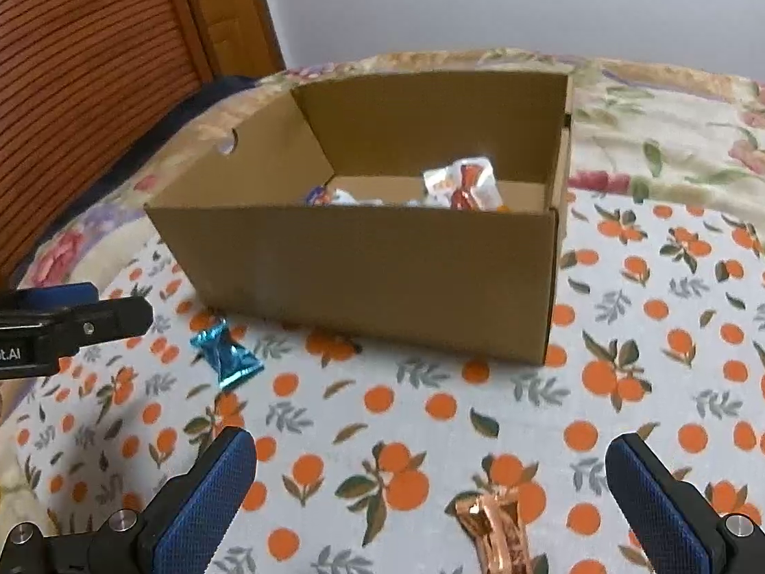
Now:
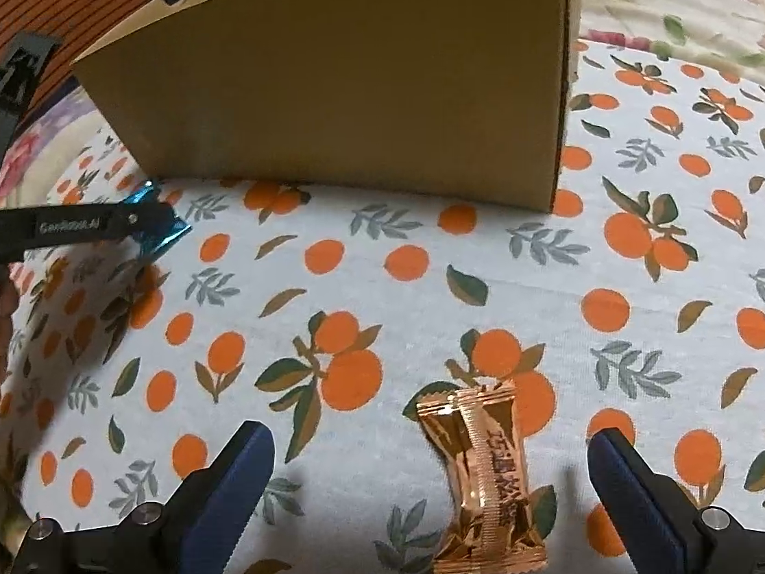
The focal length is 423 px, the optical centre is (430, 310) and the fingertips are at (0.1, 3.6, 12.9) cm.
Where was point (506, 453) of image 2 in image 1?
[515, 534]
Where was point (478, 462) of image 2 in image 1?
[497, 540]
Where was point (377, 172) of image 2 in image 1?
[412, 332]
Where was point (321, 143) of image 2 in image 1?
[373, 312]
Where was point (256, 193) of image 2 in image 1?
[315, 340]
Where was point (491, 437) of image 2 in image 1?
[504, 524]
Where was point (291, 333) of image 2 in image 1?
[360, 457]
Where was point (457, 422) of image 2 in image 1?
[482, 516]
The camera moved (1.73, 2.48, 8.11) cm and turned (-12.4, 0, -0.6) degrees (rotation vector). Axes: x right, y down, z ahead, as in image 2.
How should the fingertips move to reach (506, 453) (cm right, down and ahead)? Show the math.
Same point in image 1: (515, 534)
Lens distortion: too large to triangulate
Depth by eye ≈ 13.2 cm
Right of the camera ≈ 2.5 cm
Down from the camera ≈ 4.7 cm
Offset = (right, down, depth) - fingertips = (2.5, 4.7, 13.2) - (0.1, 3.6, 12.9) = (2.4, 1.1, 0.3) cm
Between the fingers? maybe
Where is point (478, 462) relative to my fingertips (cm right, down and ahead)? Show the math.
Same point in image 1: (497, 540)
Lens distortion: too large to triangulate
Depth by eye ≈ 13.0 cm
Right of the camera ≈ 1.6 cm
Down from the camera ≈ 4.9 cm
Offset = (right, down, depth) - fingertips = (1.6, 4.9, 13.0) - (0.1, 3.6, 12.9) = (1.5, 1.3, 0.1) cm
Between the fingers? maybe
